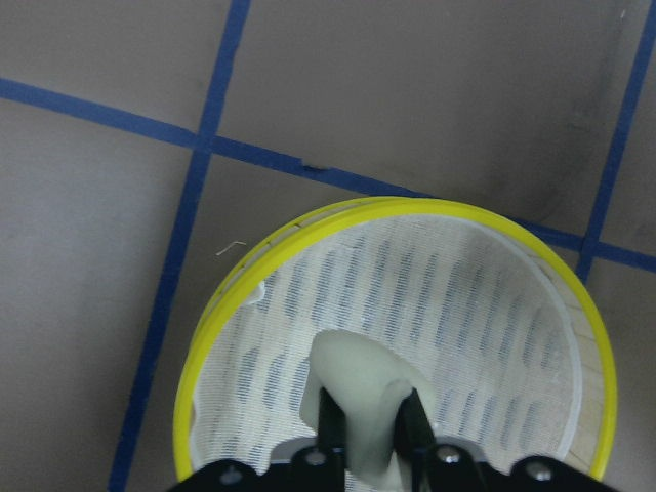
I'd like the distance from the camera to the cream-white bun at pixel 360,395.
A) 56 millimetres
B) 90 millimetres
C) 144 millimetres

C) 144 millimetres

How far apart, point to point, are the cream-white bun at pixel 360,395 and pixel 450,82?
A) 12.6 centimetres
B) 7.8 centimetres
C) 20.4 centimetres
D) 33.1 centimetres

C) 20.4 centimetres

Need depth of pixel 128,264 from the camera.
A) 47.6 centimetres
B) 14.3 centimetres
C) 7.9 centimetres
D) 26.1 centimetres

D) 26.1 centimetres

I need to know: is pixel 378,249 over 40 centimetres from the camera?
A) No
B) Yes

A) No

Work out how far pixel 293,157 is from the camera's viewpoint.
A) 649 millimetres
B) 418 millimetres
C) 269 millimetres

C) 269 millimetres

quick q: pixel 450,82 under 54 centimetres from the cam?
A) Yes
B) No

A) Yes

